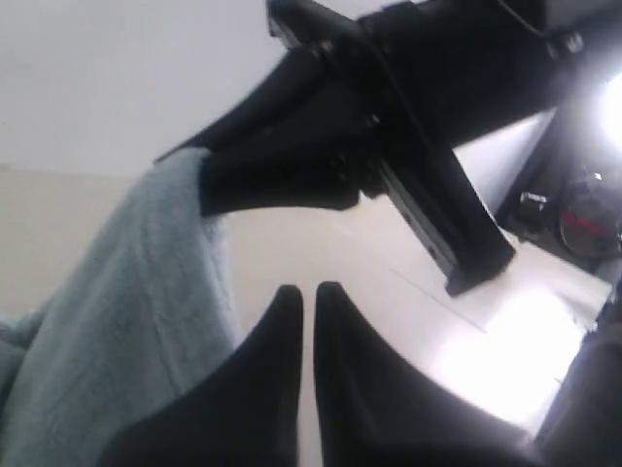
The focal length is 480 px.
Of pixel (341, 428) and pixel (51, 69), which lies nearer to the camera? pixel (341, 428)
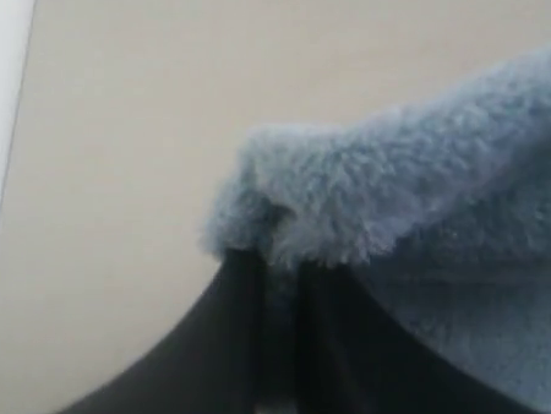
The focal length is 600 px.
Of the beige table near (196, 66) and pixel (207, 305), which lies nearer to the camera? pixel (207, 305)
